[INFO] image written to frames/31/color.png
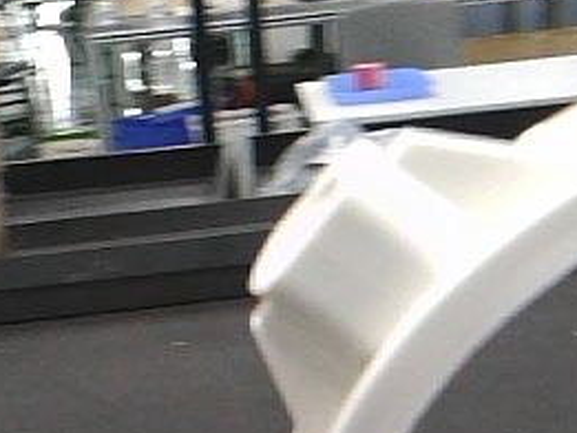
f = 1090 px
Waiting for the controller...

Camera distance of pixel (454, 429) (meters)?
Around 0.837 meters.
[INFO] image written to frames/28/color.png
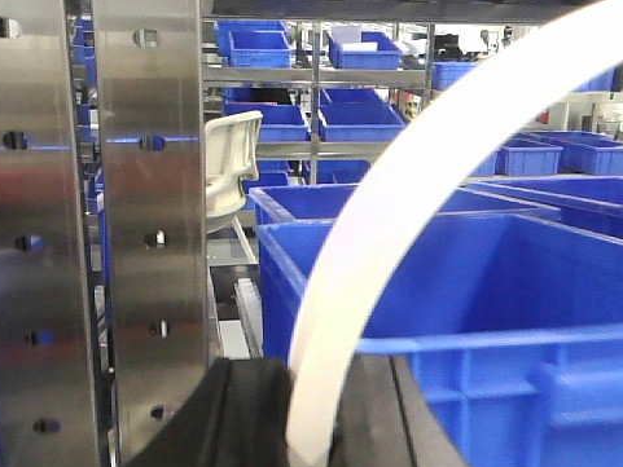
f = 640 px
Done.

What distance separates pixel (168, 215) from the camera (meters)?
Around 0.298 meters.
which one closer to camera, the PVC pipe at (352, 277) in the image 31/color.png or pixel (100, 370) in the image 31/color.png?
The PVC pipe at (352, 277) in the image 31/color.png.
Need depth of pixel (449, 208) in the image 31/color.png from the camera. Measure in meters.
Around 0.092 meters.
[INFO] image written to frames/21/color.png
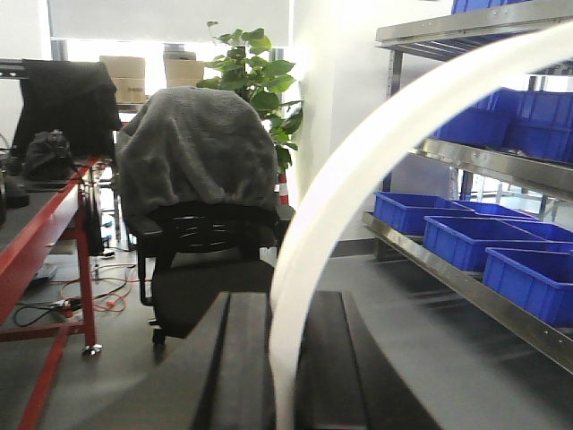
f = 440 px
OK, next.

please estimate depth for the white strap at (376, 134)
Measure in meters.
Around 0.079 meters.
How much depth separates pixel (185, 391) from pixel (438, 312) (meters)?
Around 2.323 meters.
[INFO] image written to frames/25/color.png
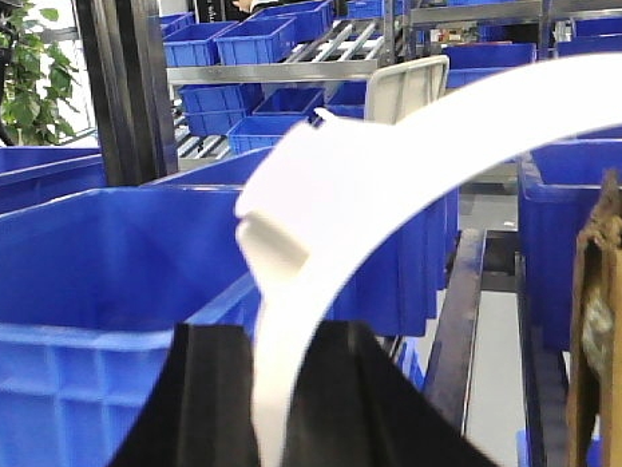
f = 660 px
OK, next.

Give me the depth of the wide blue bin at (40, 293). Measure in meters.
Around 0.654 meters.
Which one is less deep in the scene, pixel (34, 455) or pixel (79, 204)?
Pixel (34, 455).
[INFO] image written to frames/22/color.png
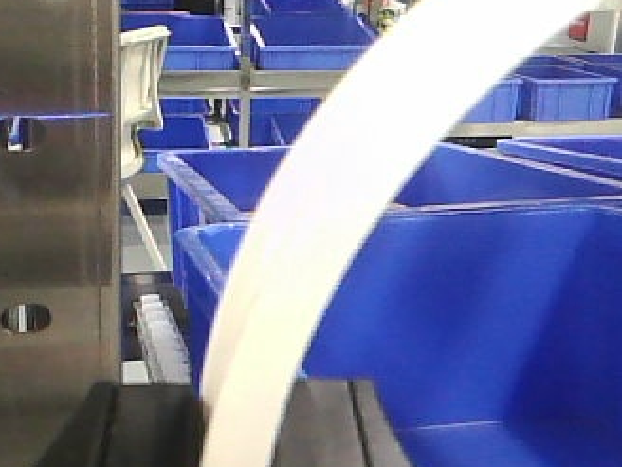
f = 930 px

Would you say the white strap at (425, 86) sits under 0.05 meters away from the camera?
No.
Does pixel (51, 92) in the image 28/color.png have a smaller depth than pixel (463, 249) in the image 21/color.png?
Yes.
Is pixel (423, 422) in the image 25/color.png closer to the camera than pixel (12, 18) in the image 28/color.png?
Yes.
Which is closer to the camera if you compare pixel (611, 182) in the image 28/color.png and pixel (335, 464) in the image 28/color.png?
Pixel (335, 464) in the image 28/color.png.
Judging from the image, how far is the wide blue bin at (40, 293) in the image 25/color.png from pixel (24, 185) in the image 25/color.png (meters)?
Around 0.385 meters.
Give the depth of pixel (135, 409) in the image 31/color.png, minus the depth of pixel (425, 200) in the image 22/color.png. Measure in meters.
-0.159 meters.
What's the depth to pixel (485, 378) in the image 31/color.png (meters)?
Around 0.913 meters.
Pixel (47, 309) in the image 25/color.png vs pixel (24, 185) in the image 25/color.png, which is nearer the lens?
Pixel (47, 309) in the image 25/color.png.
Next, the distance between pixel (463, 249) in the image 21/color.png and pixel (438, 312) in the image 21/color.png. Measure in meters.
Around 0.869 meters.
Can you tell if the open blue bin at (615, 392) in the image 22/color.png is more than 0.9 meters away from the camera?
No.
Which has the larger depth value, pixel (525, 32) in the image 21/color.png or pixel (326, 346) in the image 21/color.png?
Pixel (525, 32) in the image 21/color.png.
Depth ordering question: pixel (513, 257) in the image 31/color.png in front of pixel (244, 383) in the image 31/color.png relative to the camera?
Yes.
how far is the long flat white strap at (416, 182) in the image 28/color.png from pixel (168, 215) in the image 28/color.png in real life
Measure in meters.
Around 0.218 meters.
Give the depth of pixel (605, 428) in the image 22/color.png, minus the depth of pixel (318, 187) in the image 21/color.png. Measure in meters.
0.603 meters.
